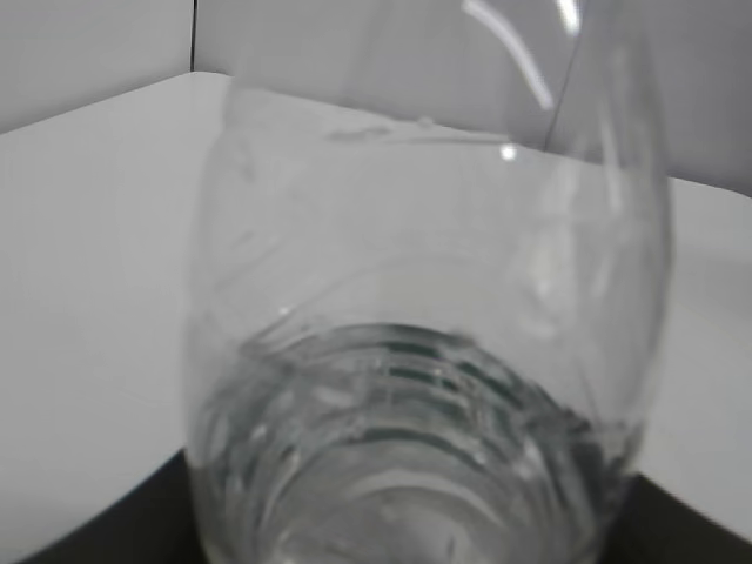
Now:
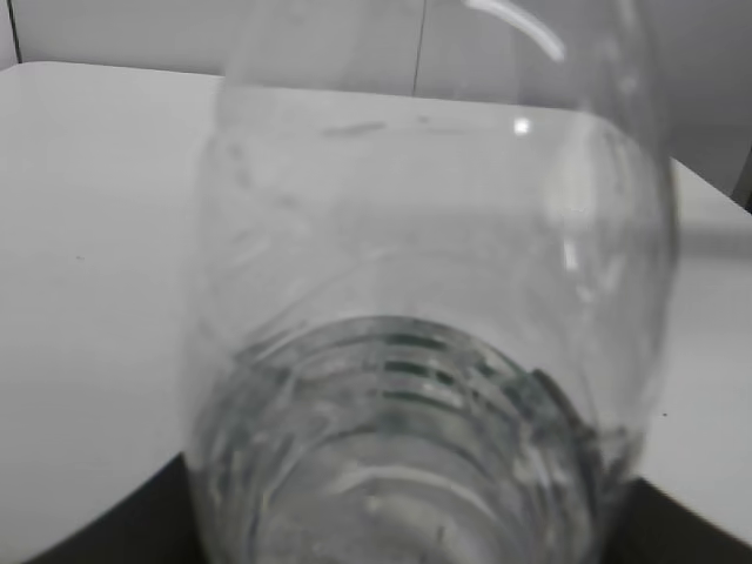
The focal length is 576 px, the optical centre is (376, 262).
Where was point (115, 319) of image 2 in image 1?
[265, 325]
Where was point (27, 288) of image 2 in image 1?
[191, 282]
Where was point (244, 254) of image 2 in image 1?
[381, 286]
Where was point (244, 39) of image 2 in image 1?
[394, 83]
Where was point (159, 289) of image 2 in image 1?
[303, 305]
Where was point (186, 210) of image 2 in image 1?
[329, 235]
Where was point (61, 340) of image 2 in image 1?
[218, 335]
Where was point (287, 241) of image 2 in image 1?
[420, 280]
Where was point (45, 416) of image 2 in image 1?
[201, 404]
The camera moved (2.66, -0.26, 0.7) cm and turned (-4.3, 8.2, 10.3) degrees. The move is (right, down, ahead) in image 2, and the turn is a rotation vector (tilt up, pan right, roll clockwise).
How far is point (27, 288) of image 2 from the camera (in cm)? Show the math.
In image 1: (191, 282)
Lens distortion: small
Without the rotation = (191, 282) rotated by (4.3, -8.2, -10.3) degrees = (99, 281)
Disparity in x = 99 − 27 = 72 px
Pixels from centre = 99 − 376 = -277 px
Depth = (focal length × move right − pixels from centre × move ahead) ÷ disparity = (576 × 2.66 − (-277) × 0.7) ÷ 72 = (1532.16 − (-193.9)) ÷ 72 = 1726.06 ÷ 72 = 24.0 cm
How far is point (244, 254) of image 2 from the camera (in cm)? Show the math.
In image 1: (381, 286)
Lens distortion: small
Without the rotation = (381, 286) rotated by (4.3, -8.2, -10.3) degrees = (299, 249)
Disparity in x = 299 − 244 = 55 px
Pixels from centre = 299 − 376 = -77 px
Depth = (focal length × move right − pixels from centre × move ahead) ÷ disparity = (576 × 2.66 − (-77) × 0.7) ÷ 55 = (1532.16 − (-53.9)) ÷ 55 = 1586.06 ÷ 55 = 28.8 cm
